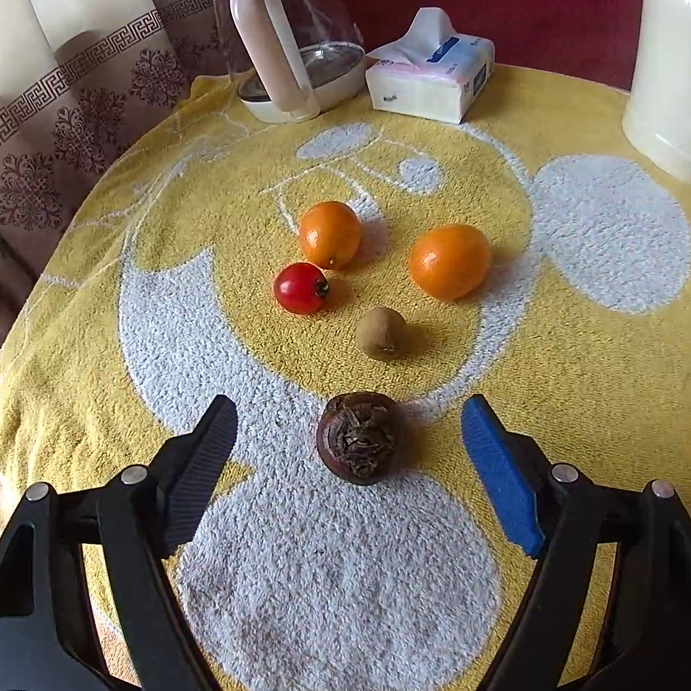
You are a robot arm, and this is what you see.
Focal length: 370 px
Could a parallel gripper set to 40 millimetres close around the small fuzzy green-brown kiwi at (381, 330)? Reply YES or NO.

YES

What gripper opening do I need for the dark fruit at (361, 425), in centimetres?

I'd estimate 3.6 centimetres.

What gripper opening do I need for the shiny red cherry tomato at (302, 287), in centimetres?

The shiny red cherry tomato at (302, 287): about 2.9 centimetres.

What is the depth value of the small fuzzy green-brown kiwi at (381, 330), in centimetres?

Roughly 16.9 centimetres.

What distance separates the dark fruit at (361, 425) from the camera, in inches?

About 5.7 inches from the camera.

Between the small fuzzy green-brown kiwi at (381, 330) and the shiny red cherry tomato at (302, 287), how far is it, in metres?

I'd say 0.053 metres.

